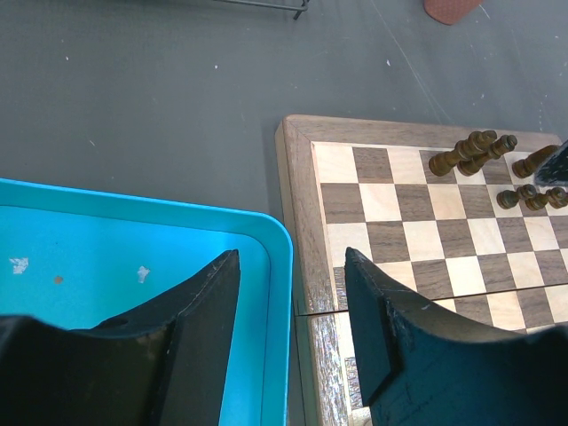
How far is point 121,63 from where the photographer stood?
0.254m

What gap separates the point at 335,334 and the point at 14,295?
18.7 centimetres

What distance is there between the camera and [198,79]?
26.9cm

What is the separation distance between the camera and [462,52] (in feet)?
1.230

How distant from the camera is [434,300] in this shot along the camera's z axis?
243 millimetres

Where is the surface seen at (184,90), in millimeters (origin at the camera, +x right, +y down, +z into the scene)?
(-80, -94, 263)

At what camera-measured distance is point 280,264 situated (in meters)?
0.213

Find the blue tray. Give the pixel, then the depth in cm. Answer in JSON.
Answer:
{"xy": [133, 257], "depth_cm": 21.7}

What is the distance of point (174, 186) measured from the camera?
0.786 ft

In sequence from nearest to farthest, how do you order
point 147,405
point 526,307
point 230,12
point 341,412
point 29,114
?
point 147,405 → point 341,412 → point 29,114 → point 526,307 → point 230,12

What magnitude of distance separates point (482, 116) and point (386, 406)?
13.91 inches

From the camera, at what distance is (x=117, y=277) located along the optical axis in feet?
0.692

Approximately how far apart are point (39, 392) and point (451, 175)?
298mm

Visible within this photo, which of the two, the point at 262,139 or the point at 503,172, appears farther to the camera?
the point at 503,172

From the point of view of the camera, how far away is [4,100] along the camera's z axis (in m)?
0.223

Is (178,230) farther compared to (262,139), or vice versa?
(262,139)

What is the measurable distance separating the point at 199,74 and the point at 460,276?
25.2cm

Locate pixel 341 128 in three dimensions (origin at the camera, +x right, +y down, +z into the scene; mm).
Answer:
(40, -65, 265)
